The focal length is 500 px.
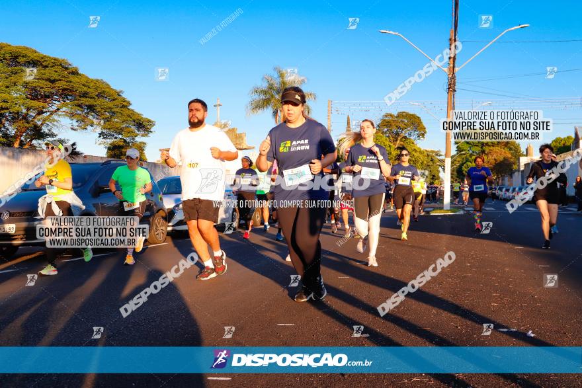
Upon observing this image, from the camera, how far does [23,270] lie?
23.9ft

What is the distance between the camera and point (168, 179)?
13289mm

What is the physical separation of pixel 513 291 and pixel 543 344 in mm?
1958

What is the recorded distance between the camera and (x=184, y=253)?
888 cm

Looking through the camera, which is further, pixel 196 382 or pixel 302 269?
pixel 302 269

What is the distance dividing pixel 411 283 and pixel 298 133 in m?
2.29

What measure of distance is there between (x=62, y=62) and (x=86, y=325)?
117 feet

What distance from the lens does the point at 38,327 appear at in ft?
13.5

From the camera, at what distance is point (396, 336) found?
3.73 m

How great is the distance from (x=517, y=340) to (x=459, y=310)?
93 cm

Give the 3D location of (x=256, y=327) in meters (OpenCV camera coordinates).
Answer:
(-0.27, 1.08, 4.02)

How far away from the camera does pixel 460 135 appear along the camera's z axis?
210ft

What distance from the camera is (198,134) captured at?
621 cm

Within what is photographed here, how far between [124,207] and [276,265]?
2700 millimetres

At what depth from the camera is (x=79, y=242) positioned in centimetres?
797

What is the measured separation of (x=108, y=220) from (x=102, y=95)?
3171 cm

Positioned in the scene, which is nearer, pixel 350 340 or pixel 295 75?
pixel 350 340

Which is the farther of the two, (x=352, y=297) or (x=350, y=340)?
(x=352, y=297)

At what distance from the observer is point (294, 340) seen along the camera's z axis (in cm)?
366

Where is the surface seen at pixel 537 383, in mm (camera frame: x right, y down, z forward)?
(1396, 1076, 2822)

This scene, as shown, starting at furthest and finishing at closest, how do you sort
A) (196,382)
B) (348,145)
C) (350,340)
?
(348,145)
(350,340)
(196,382)

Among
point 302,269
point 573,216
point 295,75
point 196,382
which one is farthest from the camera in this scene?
point 295,75

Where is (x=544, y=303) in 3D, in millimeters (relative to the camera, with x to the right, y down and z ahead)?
(2453, 1062, 4816)
